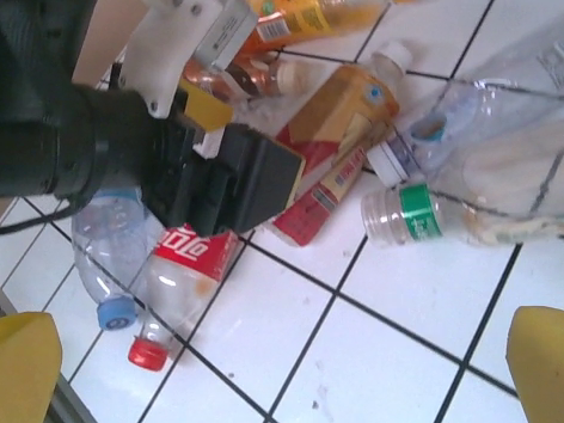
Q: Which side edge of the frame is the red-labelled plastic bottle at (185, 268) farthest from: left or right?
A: right
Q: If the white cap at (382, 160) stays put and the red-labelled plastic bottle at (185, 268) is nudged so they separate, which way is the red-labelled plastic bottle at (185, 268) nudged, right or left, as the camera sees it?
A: left
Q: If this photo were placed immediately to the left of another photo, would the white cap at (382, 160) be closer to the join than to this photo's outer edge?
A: yes
